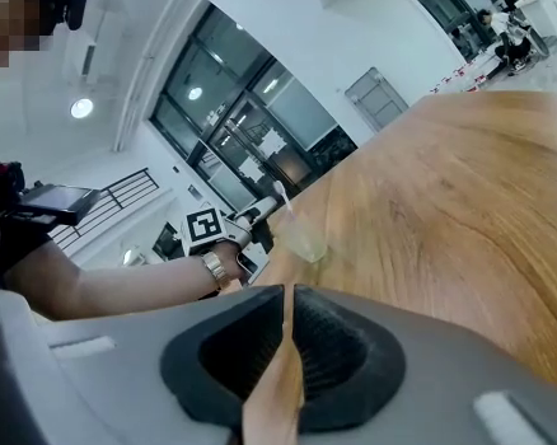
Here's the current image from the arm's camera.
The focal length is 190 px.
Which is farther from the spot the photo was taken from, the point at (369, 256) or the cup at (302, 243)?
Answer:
The cup at (302, 243) is the more distant one.
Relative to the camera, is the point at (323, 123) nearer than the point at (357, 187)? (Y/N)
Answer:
N.
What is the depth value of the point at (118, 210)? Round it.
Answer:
Somewhere near 12 feet.
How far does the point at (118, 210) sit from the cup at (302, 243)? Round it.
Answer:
My estimate is 16 feet.
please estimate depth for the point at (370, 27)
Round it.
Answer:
It's about 5 feet away.
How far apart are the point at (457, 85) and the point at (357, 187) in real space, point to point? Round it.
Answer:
Best guess: 9 feet.
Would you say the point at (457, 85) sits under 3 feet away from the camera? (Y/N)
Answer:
N.
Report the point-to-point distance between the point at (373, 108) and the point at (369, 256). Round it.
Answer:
Approximately 9 feet.
